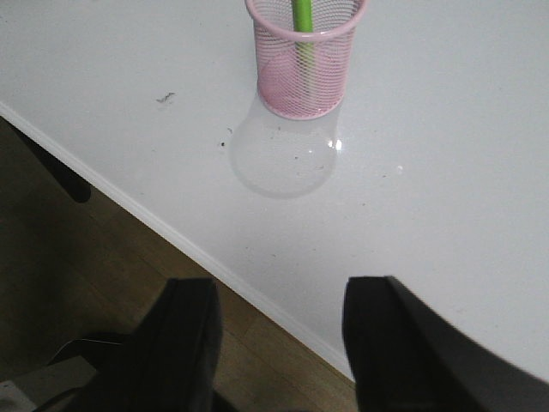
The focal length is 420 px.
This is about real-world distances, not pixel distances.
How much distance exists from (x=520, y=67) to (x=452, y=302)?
0.244m

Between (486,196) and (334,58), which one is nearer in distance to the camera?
(334,58)

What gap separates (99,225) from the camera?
1164 mm

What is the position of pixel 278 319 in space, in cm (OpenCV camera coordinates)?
(0.5, 8.9, 30.6)

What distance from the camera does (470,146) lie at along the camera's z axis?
0.366 m

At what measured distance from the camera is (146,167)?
361mm

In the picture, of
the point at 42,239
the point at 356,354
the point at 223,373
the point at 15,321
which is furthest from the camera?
the point at 42,239

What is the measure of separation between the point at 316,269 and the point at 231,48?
236 millimetres

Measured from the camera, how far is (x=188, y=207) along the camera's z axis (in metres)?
0.344

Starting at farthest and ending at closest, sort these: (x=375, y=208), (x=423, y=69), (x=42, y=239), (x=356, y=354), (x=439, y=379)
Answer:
(x=42, y=239) > (x=423, y=69) > (x=375, y=208) > (x=356, y=354) > (x=439, y=379)

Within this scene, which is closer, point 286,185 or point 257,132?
point 286,185

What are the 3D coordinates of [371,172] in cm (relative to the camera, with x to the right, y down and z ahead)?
(8.4, -2.0, 35.6)

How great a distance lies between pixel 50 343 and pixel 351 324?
112.9cm

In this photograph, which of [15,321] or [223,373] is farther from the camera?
[15,321]

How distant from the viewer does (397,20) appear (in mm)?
432

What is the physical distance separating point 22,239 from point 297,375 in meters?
0.808

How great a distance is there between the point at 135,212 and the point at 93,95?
13.0cm

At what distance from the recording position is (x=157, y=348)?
3.32 inches

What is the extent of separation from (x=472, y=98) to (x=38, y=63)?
1.351 feet

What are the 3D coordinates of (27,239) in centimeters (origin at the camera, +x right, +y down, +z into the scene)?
(-66.0, 11.8, 115.0)

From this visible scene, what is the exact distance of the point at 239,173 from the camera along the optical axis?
0.357m

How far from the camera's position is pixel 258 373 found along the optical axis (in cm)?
96.6

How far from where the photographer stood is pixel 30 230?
1.162 meters
